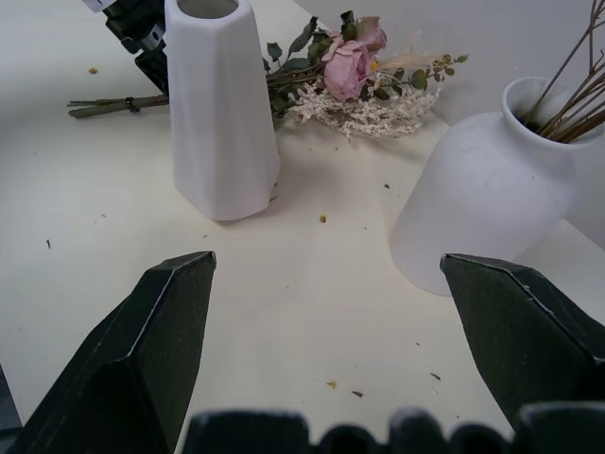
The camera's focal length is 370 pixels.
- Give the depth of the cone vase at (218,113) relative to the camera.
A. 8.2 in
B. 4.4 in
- A. 8.2 in
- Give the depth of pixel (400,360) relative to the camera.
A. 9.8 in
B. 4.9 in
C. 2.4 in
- A. 9.8 in
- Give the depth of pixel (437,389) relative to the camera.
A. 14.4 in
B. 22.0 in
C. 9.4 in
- C. 9.4 in
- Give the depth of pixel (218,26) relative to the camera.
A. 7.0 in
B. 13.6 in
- A. 7.0 in
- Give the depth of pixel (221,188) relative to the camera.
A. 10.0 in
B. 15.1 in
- A. 10.0 in
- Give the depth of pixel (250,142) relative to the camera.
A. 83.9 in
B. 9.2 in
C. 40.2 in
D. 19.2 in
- B. 9.2 in
